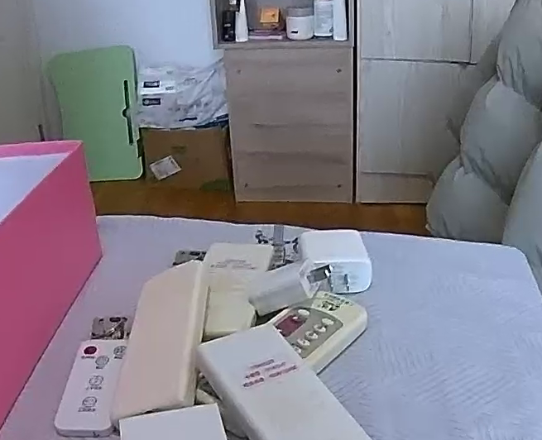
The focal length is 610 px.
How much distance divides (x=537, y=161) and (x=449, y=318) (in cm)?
52.0

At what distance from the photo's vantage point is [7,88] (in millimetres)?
2317

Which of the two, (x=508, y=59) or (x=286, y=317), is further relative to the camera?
(x=508, y=59)

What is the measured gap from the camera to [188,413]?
32.9cm

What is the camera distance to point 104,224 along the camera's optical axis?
597 mm

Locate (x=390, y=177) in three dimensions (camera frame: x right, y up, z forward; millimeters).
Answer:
(441, 165, 2284)

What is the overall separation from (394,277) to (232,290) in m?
0.14

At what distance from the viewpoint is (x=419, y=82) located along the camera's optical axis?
6.896 feet

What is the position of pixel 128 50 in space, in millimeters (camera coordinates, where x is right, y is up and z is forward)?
(-588, 719, 2479)

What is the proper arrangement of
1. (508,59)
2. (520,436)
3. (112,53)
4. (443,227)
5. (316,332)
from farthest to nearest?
(112,53), (443,227), (508,59), (316,332), (520,436)

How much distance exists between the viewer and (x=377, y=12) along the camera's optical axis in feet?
6.62

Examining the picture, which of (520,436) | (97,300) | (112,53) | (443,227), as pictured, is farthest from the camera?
(112,53)

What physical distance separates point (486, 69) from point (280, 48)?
92.8 cm

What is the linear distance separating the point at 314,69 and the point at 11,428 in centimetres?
193.1

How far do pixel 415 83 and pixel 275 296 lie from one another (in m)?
1.82

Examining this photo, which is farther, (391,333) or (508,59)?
(508,59)

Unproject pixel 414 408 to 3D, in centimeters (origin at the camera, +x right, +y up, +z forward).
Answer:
(9.0, -11.6, 36.3)

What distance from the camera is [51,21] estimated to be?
246.2 cm

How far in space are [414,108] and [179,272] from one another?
1840 mm

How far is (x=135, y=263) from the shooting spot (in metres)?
0.53

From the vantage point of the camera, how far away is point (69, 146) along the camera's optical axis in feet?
1.68

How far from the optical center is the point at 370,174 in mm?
2289

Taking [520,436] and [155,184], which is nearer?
[520,436]
